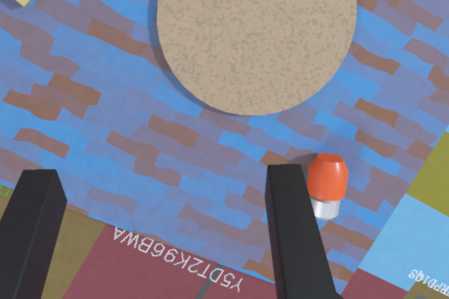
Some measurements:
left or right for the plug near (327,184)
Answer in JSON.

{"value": "right"}

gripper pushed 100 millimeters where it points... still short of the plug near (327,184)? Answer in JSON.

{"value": false}

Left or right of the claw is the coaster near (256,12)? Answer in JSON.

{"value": "right"}

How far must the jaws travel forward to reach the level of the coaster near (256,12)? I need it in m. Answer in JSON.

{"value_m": 0.112}

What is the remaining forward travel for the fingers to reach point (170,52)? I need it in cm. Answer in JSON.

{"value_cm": 10.0}

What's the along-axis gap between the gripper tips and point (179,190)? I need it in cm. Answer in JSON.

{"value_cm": 7.2}

